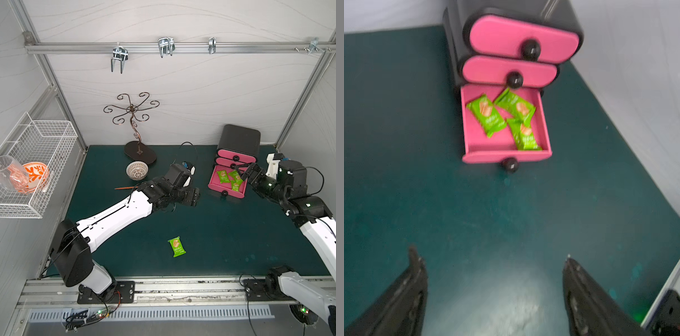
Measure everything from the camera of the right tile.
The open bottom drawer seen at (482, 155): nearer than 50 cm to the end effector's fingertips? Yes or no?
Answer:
Yes.
